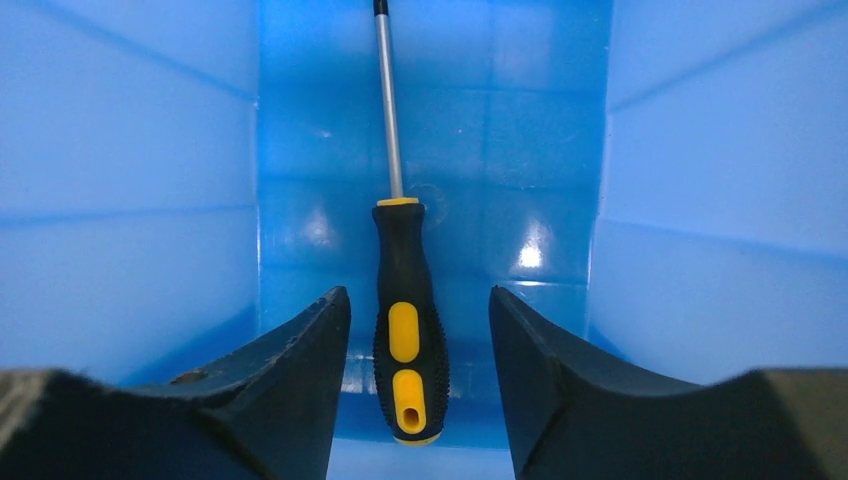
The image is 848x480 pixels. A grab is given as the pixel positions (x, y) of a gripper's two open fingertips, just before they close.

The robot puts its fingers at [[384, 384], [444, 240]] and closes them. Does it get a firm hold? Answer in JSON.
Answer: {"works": false, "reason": "finger_hits_object"}

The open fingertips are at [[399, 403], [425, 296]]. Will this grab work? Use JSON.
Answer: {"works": false, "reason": "too_narrow"}

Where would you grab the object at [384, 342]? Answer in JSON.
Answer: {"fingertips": [[345, 318], [474, 309]]}

